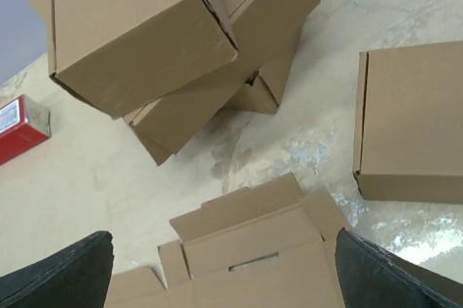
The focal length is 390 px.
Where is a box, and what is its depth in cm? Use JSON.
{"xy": [443, 120], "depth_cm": 25.6}
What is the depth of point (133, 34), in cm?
22.9
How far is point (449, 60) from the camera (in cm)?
26.6
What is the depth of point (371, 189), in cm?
29.5
